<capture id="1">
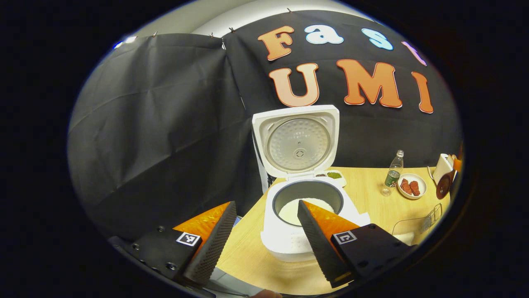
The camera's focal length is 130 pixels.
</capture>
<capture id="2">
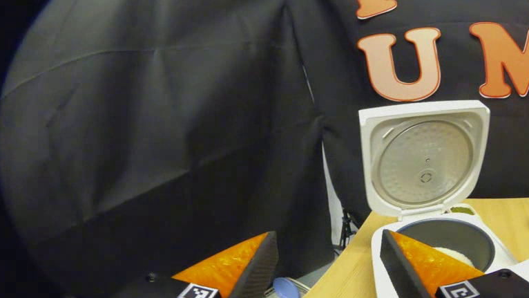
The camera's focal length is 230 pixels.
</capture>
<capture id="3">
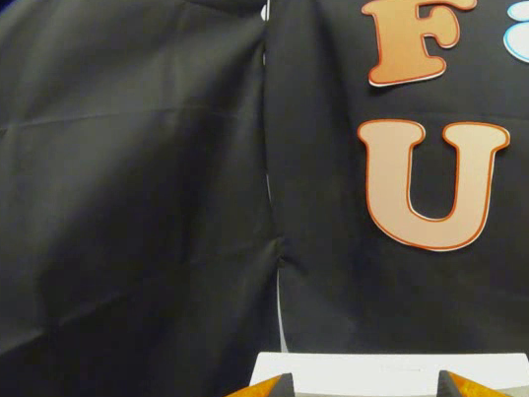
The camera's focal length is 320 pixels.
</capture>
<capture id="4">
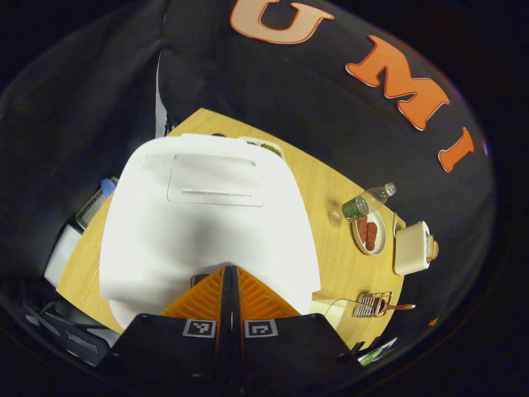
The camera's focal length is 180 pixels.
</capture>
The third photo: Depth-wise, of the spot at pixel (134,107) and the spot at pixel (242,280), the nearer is the spot at pixel (134,107).
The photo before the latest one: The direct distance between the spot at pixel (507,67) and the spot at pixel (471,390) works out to 70.5 cm.
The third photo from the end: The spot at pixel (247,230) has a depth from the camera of 76.2 cm.
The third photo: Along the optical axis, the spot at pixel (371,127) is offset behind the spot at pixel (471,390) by 65.1 cm.
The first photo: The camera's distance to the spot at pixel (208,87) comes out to 73.5 cm.
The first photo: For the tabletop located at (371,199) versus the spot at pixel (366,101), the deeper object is the spot at pixel (366,101).
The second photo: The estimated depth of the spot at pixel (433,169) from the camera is 30.7 cm.
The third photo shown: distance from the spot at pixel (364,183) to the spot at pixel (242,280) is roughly 45.7 cm
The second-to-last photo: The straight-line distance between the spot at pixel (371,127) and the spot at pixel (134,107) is 56.4 cm.
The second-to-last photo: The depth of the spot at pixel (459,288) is 56.8 cm.
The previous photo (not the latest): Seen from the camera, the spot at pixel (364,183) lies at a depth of 79.1 cm.
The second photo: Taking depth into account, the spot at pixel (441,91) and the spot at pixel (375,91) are 29.3 cm apart.
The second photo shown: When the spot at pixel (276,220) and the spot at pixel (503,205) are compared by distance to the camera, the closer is the spot at pixel (503,205).
